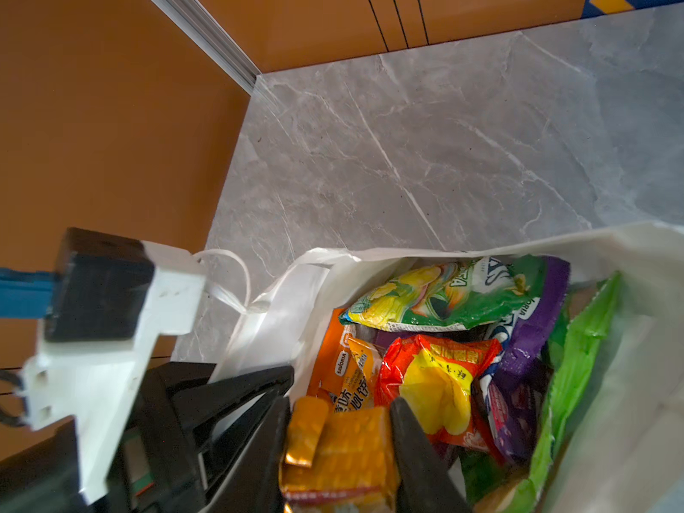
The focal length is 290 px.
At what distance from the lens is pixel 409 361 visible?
0.207 metres

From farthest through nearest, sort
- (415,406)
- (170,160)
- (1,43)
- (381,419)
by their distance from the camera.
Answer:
(170,160) > (1,43) > (415,406) > (381,419)

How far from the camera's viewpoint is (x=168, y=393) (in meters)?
0.153

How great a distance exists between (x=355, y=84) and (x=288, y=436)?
1.798 feet

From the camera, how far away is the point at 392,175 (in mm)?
439

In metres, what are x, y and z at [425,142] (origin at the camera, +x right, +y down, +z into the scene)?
(0.124, -0.160, 0.425)

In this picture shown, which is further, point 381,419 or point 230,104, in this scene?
point 230,104

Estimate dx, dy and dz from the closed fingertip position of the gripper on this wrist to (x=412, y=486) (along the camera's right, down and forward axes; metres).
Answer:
(0.017, -0.001, -0.032)

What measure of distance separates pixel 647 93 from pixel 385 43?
368mm

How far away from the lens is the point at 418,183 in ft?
1.369

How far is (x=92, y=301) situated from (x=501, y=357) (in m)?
0.219

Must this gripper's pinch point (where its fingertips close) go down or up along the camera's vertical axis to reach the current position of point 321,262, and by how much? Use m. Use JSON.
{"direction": "up", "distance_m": 0.045}

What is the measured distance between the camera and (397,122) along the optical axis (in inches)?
17.88

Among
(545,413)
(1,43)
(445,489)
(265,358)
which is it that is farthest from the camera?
(1,43)

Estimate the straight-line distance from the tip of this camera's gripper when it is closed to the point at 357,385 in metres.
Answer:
0.157

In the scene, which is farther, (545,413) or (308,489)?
(545,413)

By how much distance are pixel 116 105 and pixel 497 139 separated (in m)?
0.600

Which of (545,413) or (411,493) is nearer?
(411,493)

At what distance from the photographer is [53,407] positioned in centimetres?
11.1

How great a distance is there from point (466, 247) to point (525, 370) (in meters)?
0.197

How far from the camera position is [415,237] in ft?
1.324

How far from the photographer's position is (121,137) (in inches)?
19.29

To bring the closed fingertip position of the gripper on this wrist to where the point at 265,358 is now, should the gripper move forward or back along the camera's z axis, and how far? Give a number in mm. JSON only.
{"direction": "forward", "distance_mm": 86}

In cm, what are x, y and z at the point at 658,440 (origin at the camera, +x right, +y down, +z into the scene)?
(10.1, 5.5, 9.4)

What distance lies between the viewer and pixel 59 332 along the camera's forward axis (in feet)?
0.313

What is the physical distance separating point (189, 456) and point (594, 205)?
0.416 meters

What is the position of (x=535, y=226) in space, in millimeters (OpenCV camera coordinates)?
(228, -34, 339)
